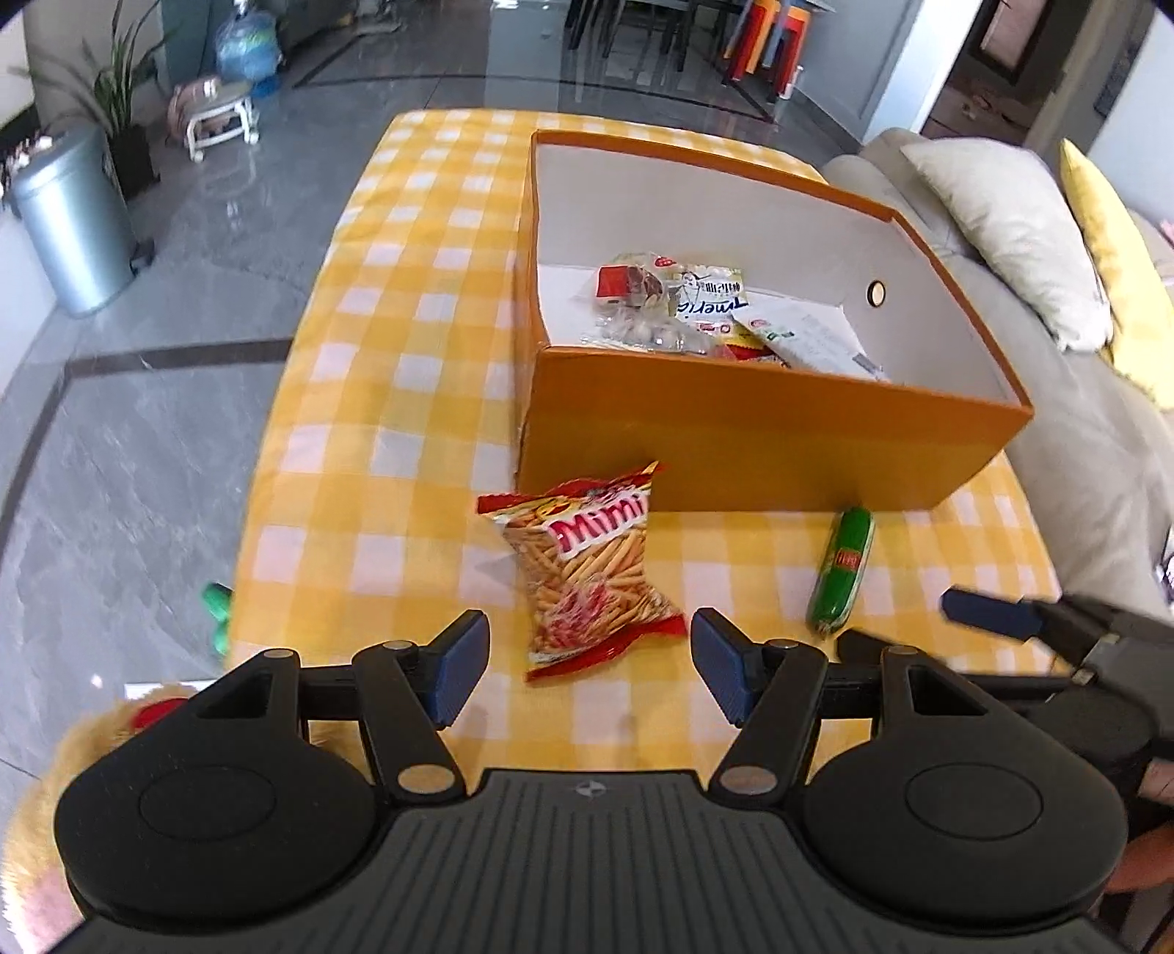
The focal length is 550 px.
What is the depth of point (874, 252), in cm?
38.2
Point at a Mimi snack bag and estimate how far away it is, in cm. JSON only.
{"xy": [587, 569], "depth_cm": 21.9}
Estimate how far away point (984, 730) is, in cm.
5.9
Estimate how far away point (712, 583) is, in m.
0.283
